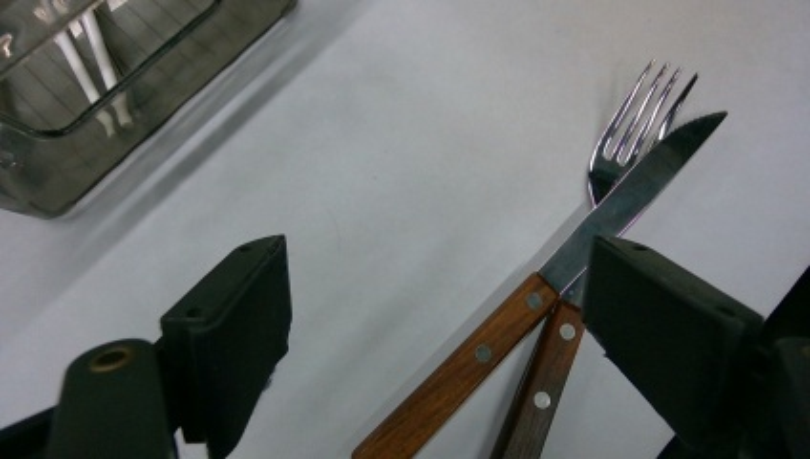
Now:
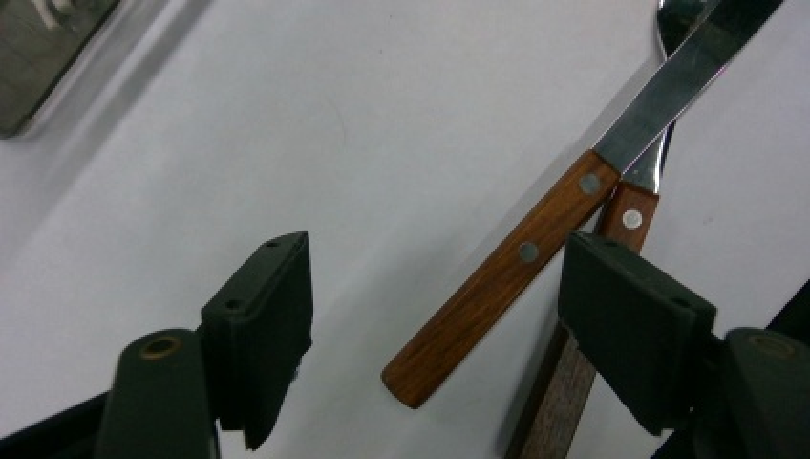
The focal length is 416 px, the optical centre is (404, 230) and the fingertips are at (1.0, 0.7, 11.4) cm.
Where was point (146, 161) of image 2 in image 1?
[165, 248]
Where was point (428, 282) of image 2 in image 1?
[398, 372]
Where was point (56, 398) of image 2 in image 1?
out of view
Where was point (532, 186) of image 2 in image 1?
[489, 297]
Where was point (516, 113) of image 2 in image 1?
[479, 237]
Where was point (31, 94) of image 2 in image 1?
[80, 185]
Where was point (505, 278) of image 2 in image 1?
[463, 374]
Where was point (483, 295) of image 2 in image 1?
[444, 388]
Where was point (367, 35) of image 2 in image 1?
[365, 164]
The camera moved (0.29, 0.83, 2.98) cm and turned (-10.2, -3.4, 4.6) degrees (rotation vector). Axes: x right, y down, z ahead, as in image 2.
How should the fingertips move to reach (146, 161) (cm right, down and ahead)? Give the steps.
In image 1: (165, 248)
Lens distortion: small
Without the rotation = (165, 248) rotated by (10.2, 3.4, -4.6) degrees = (195, 192)
Shift in x = 195 - 146 = 49 px
Pixels from centre = 195 - 404 = -209 px
Depth = (focal length · move right - pixels from centre · move ahead) / shift = (416 · 0.29 - (-209) · 2.98) / 49 = (120.64 - (-622.82)) / 49 = 743.46 / 49 = 15.2 cm
Right of the camera = (x - centre x) · depth / focal length = (146 - 404) · 15.2 / 416 = -9.4 cm
Down from the camera = (y - centre y) · depth / focal length = (161 - 230) · 15.2 / 416 = -2.5 cm
Offset = (right, down, depth) - fingertips = (-9.4, -2.5, 15.2) - (1.0, 0.7, 11.4) = (-10.4, -3.2, 3.8) cm
Between the fingers? no
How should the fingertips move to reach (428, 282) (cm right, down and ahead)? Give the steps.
In image 1: (398, 372)
Lens distortion: small
Without the rotation = (398, 372) rotated by (10.2, 3.4, -4.6) degrees = (431, 293)
Shift in y = 293 - 282 = 11 px
Pixels from centre = 293 - 230 = 63 px
Depth = (focal length · move down - pixels from centre · move ahead) / shift = (416 · 0.83 - 63 · 2.98) / 11 = (345.28 - 187.74) / 11 = 157.54 / 11 = 14.3 cm
Right of the camera = (x - centre x) · depth / focal length = (428 - 404) · 14.3 / 416 = 0.8 cm
Down from the camera = (y - centre y) · depth / focal length = (282 - 230) · 14.3 / 416 = 1.8 cm
Offset = (right, down, depth) - fingertips = (0.8, 1.8, 14.3) - (1.0, 0.7, 11.4) = (-0.2, 1.1, 2.9) cm
Between the fingers? no
